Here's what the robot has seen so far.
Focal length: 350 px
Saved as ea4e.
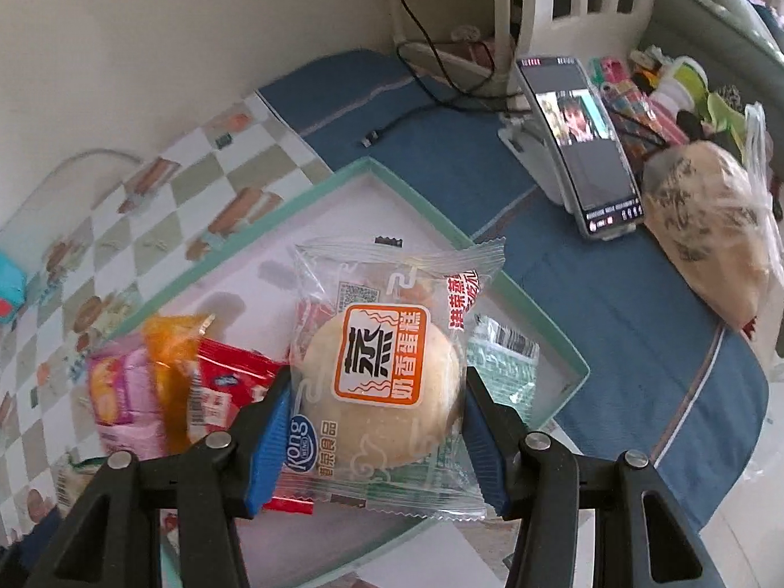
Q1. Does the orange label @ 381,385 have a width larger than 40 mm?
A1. No.

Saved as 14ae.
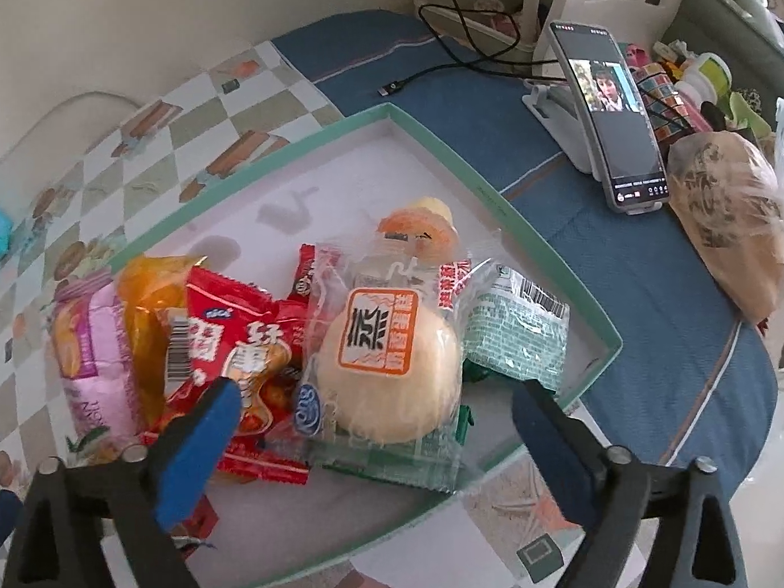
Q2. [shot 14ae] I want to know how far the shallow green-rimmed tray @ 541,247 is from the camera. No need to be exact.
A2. About 181 mm.

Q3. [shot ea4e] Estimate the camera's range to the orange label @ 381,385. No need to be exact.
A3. About 98 mm.

